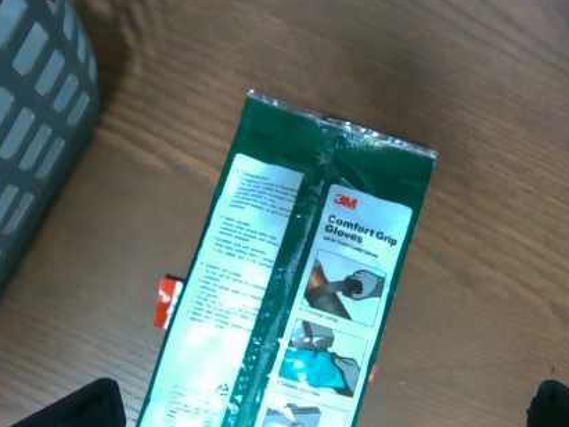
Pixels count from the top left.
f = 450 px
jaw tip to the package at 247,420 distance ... 21 cm
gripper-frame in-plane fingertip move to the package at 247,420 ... 5 cm to the left, 15 cm down
